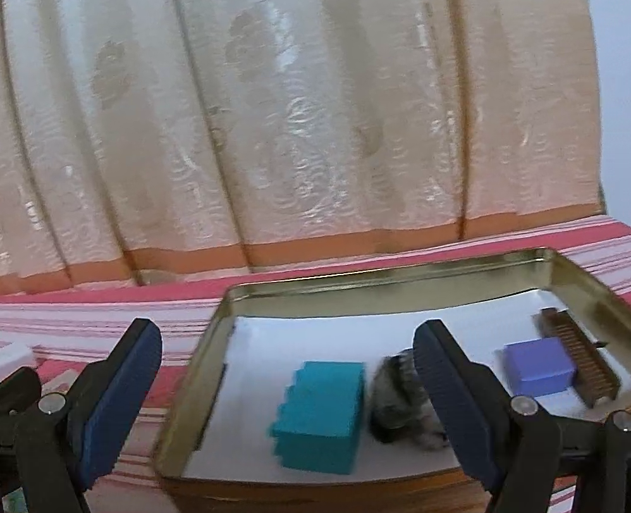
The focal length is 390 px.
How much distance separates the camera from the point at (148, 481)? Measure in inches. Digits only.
7.3
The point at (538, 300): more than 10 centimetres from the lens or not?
Yes.
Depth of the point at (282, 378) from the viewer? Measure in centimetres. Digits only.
26.7
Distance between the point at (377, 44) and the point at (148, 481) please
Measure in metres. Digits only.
0.445
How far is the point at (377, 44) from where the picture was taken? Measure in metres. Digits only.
0.378
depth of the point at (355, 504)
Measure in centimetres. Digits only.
13.6
